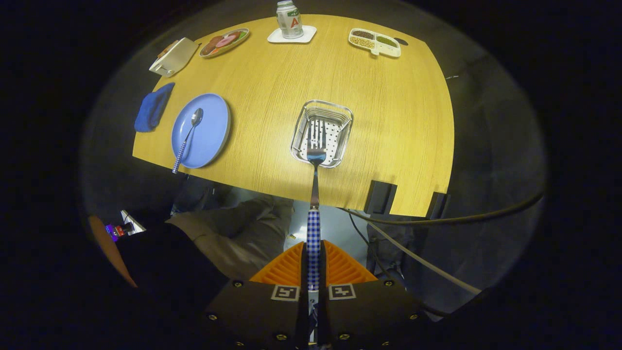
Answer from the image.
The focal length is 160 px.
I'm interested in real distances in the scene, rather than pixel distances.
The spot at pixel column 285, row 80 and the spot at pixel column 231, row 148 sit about 8 in from each other.
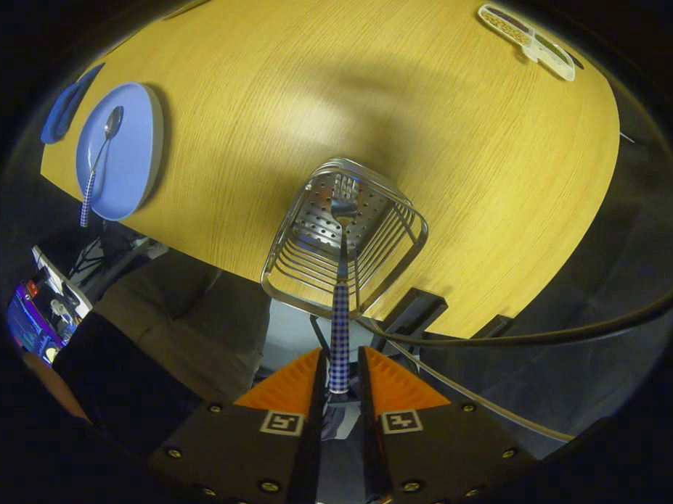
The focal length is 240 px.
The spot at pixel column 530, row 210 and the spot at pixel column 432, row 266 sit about 6 in from each other.
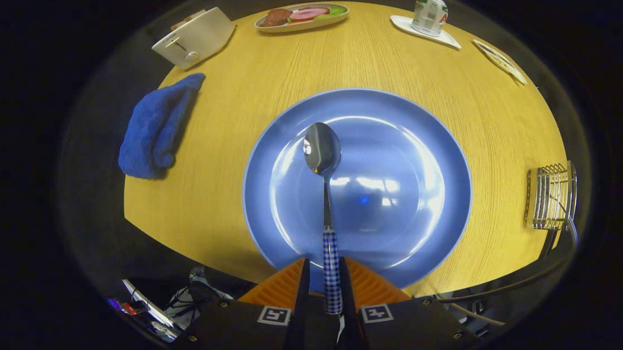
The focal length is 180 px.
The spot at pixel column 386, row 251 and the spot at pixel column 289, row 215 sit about 4 in from each other.
